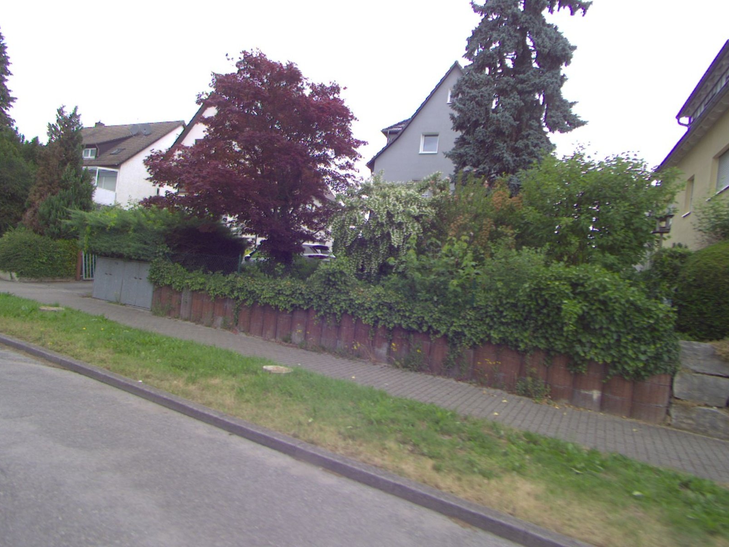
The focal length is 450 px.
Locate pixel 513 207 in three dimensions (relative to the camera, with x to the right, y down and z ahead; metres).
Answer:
(3.22, -1.37, 9.96)

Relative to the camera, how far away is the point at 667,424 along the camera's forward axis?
6572mm

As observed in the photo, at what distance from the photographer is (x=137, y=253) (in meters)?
11.8

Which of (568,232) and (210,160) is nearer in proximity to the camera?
(568,232)

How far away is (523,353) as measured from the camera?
754 cm

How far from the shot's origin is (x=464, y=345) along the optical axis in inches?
311

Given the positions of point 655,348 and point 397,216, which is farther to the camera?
point 397,216

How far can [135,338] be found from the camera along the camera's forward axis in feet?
23.7

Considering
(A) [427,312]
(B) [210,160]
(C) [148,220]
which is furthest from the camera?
(C) [148,220]

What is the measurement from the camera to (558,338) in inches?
283

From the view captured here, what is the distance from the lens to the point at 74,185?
677 inches

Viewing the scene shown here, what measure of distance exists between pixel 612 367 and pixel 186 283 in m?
9.36

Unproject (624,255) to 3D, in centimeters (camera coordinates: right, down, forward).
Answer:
(510, -34, 910)

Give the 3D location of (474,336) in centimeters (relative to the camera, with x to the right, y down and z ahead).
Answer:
(188, 104, 777)

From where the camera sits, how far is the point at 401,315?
853 centimetres

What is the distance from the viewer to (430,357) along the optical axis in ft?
27.0

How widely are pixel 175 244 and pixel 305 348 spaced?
5720mm

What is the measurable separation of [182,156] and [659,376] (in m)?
11.8

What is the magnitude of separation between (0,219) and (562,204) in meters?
22.4

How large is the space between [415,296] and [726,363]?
466 cm

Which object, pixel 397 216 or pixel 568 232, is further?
pixel 397 216

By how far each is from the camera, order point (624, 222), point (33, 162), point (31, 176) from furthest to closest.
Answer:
point (33, 162) > point (31, 176) > point (624, 222)

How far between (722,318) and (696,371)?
0.83m
